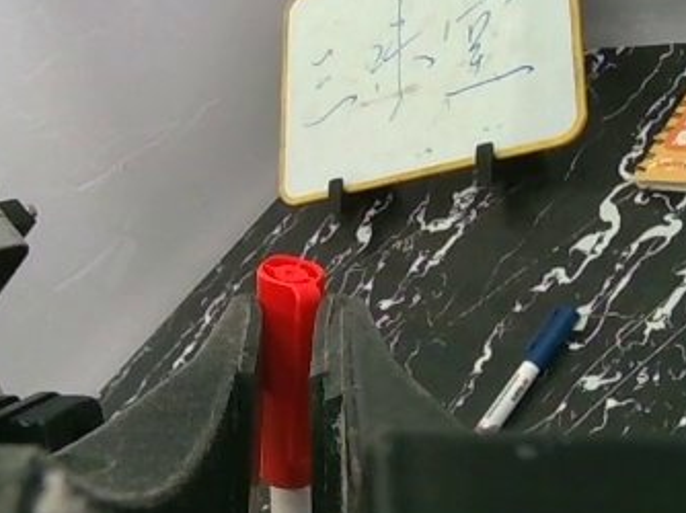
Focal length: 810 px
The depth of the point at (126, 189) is 0.77 m.
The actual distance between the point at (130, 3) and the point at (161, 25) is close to 0.03 m.
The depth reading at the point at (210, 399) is 0.09 m.
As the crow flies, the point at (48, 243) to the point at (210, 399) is 0.70 m.
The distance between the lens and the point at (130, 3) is 0.74 m.
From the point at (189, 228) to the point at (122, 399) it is 0.18 m.
